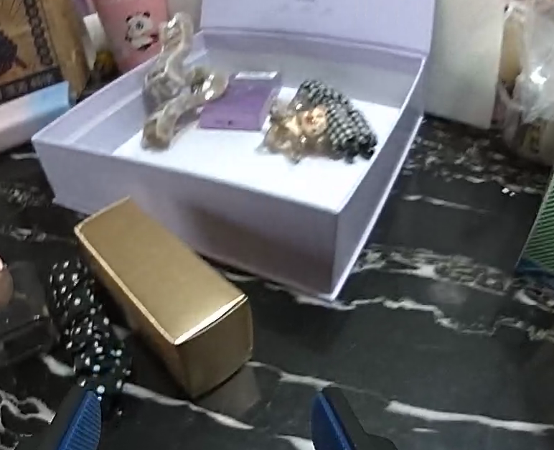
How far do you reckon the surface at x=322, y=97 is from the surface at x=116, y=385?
10.2 inches.

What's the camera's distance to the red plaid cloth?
I'd need a view that shows the red plaid cloth, and this one doesn't.

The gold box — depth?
6.9 inches.

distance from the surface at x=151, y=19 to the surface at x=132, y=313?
14.0 inches.

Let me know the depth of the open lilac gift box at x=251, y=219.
8.8 inches.

